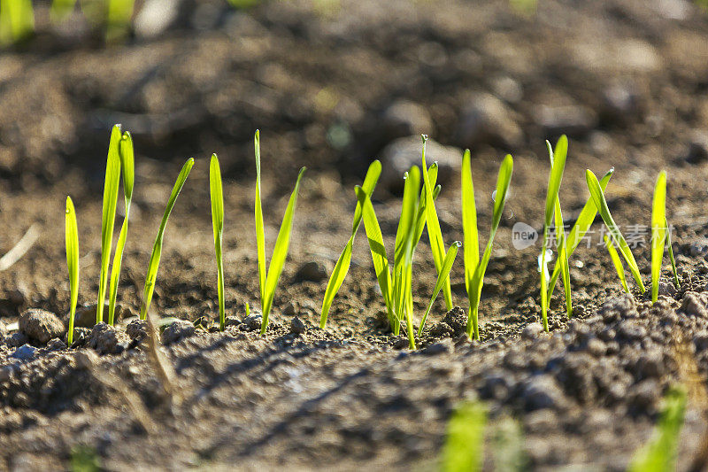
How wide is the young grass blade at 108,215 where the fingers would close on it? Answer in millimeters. approx. 4 millimeters
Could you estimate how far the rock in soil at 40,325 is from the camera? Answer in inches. approx. 14.2 inches
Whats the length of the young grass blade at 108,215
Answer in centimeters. approx. 6.8 centimeters
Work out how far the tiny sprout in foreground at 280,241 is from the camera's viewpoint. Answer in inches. approx. 13.2 inches
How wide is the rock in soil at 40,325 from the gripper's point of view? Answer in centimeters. approx. 1.7 centimeters
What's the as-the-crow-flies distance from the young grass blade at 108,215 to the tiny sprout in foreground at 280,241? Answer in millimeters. approx. 60 millimeters
